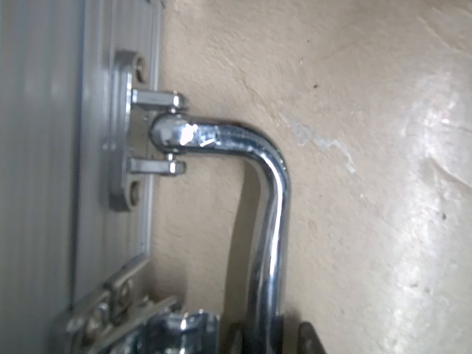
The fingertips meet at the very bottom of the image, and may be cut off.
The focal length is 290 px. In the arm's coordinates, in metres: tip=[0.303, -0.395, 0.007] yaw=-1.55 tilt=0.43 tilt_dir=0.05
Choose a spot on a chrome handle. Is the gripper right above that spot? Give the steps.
Chrome handle: pixel (272, 209)
Spot straight below the gripper: (274, 335)
Offset right in the picture ≈ 0.000 m
Offset up in the picture ≈ 0.041 m
Picture right, in the arm's axes = (cos(yaw), sin(yaw)) = (cos(-1.55), sin(-1.55)) = (0.021, -1.000)
Picture up, in the arm's axes = (-sin(yaw), cos(yaw)) = (1.000, 0.021)
Move = offset right · picture right + offset up · picture up = 0.000 · (0.021, -1.000) + 0.041 · (1.000, 0.021) = (0.041, 0.001) m
New position = tip + move = (0.303, -0.395) + (0.041, 0.001) = (0.344, -0.394) m
Length of the move = √(0.041² + 0.001²) = 0.041 m
Lined up (within 0.02 m)? 0.041 ≥ 0.02, so no
